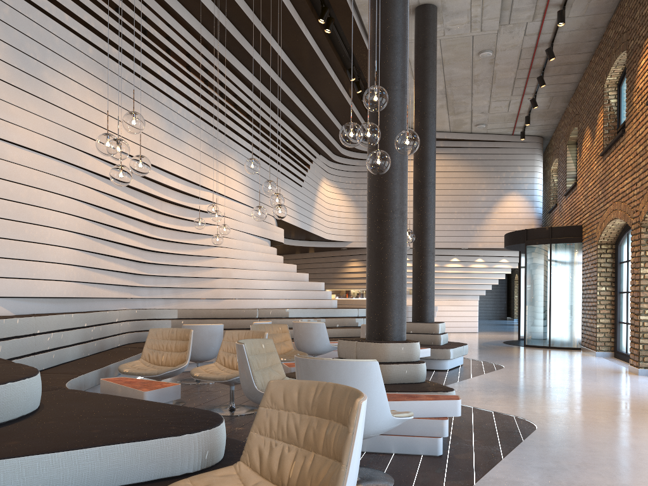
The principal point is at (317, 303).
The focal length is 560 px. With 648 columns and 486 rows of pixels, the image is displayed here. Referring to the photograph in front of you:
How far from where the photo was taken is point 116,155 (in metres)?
4.19

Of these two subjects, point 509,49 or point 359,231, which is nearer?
point 509,49

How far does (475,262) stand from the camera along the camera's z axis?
18221 mm

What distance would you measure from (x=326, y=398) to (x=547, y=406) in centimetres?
433

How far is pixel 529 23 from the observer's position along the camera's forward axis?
1015cm

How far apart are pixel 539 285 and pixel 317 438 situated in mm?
11979

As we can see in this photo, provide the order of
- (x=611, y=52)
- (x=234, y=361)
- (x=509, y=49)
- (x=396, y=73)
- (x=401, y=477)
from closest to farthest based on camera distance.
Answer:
(x=401, y=477)
(x=396, y=73)
(x=234, y=361)
(x=611, y=52)
(x=509, y=49)

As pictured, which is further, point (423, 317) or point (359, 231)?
point (359, 231)

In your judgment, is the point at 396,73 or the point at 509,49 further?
the point at 509,49

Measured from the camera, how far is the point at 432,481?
335 cm

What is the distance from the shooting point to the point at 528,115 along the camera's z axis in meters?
15.1

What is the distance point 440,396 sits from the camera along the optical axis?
4171 mm

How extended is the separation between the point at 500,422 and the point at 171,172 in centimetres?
563

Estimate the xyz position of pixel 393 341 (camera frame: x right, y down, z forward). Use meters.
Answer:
(0.68, 0.34, 4.97)

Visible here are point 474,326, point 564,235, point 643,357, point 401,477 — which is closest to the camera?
point 401,477

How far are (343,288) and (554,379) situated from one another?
37.5 ft

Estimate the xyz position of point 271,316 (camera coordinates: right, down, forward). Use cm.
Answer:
(-84, 24, 1013)

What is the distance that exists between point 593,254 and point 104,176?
9.36 meters

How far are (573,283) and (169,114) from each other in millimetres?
9303

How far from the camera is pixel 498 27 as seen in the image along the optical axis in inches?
396

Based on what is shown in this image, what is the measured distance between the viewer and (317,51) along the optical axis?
10.7 meters

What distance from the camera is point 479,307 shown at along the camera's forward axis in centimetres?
3343

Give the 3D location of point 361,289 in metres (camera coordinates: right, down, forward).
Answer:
(1.49, -0.47, 18.78)
